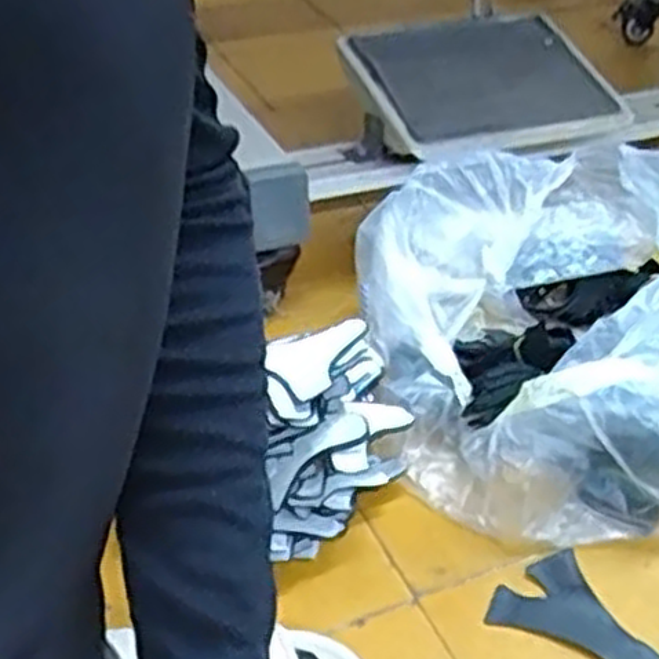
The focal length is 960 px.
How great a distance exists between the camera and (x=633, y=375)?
649 millimetres

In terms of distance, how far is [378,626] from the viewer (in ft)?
2.02

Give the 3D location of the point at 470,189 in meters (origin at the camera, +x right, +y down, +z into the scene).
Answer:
(0.121, -0.114, 0.830)

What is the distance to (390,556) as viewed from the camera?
0.67 metres

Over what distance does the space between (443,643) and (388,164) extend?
52.0cm

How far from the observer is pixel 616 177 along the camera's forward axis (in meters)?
0.87

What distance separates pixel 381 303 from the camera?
798 mm

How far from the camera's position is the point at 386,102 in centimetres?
98.2

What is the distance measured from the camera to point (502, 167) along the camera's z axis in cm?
82.5

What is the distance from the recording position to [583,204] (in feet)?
2.88

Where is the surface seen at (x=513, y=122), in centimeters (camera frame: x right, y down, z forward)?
(18.1, -19.6, 96.5)

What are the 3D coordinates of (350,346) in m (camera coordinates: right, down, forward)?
(0.016, 0.014, 0.660)

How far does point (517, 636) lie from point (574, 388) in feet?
0.56

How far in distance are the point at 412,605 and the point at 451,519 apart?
8.3cm

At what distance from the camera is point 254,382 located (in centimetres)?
39.4
